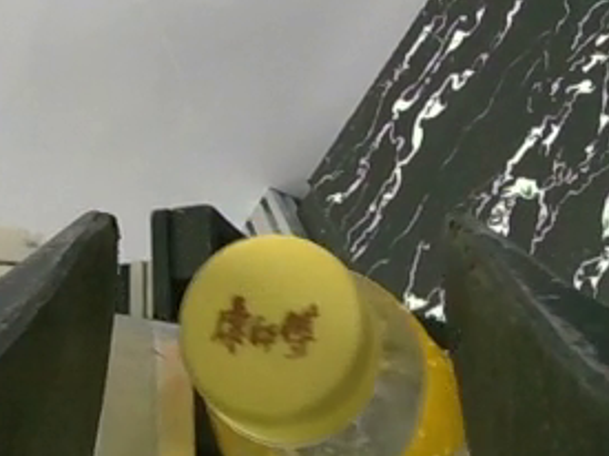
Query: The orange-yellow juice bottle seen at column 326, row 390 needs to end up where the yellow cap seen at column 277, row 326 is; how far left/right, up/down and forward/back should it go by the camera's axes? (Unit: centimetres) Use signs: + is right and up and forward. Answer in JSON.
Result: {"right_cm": -0.7, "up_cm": 0.9, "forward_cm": 0.3}
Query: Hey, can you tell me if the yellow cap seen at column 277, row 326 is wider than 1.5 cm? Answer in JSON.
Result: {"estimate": true}
